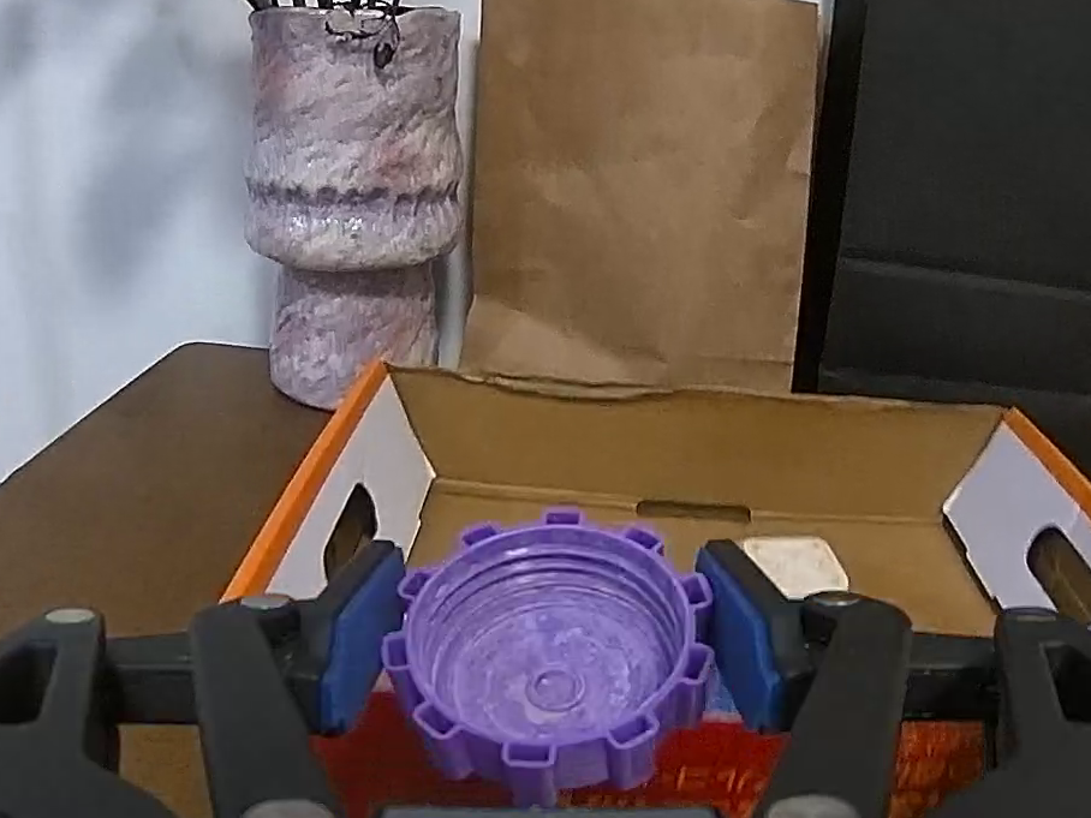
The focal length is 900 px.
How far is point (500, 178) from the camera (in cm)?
55.3
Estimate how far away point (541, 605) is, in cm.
14.3
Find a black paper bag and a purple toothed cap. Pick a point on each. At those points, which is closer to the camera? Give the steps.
Black paper bag: pixel (1029, 105), depth ≈ 43.7 cm
Purple toothed cap: pixel (542, 663), depth ≈ 13.5 cm
Depths: 13.5 < 43.7
Closer to the camera: purple toothed cap
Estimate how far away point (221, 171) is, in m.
0.62
